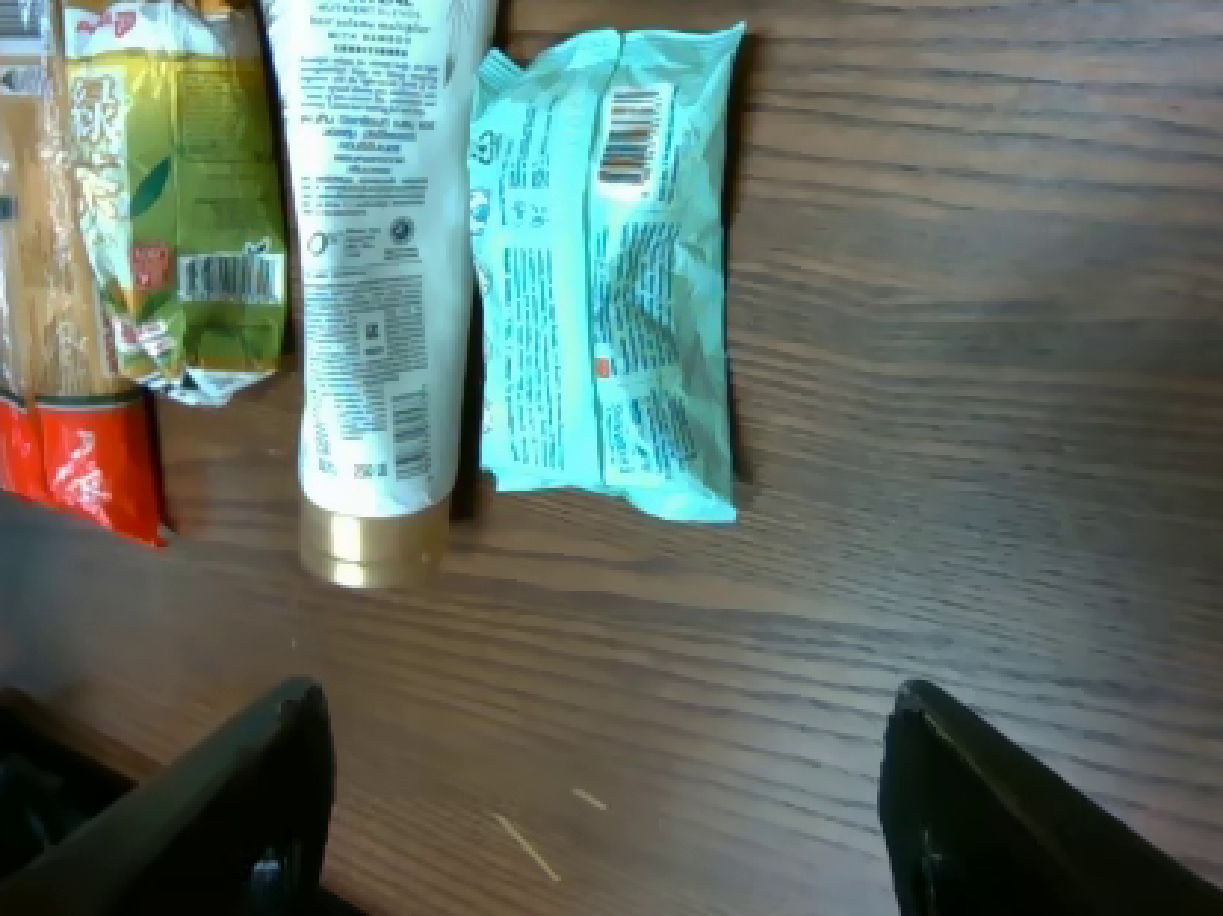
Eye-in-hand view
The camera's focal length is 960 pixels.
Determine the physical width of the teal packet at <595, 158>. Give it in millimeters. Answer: For the teal packet at <595, 158>, the width is 66 mm.
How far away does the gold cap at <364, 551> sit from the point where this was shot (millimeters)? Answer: Along the camera's viewing axis, the gold cap at <364, 551> is 289 mm out.
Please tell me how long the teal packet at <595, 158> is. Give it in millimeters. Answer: The span of the teal packet at <595, 158> along its longest direction is 120 mm.
